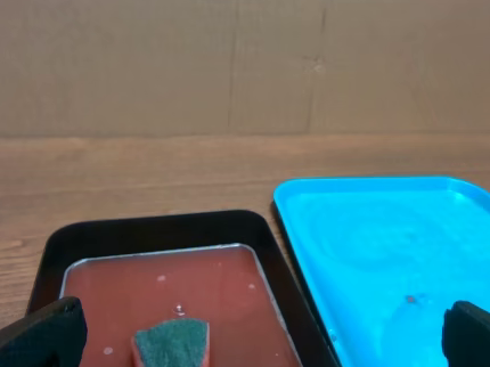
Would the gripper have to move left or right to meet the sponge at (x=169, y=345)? left
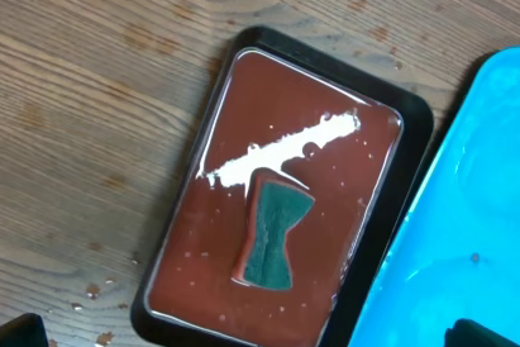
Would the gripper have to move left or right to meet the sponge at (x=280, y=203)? right
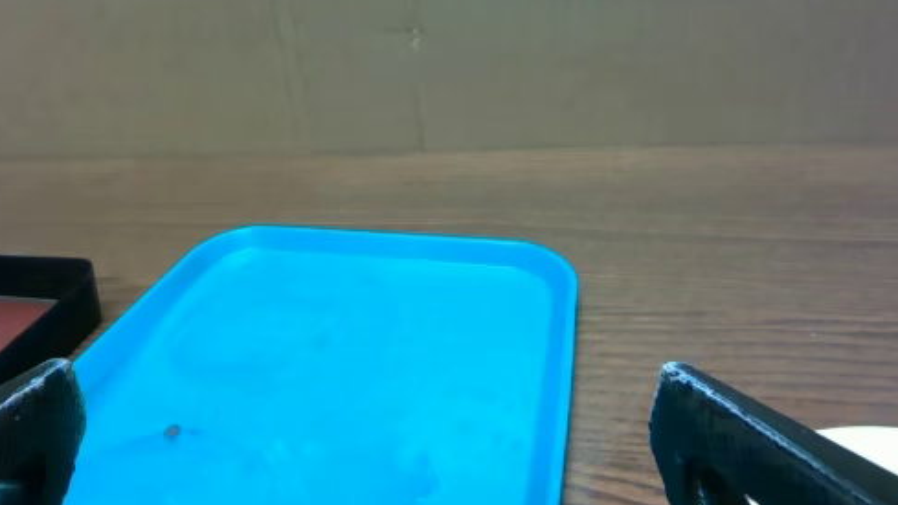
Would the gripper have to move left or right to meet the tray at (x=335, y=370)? left
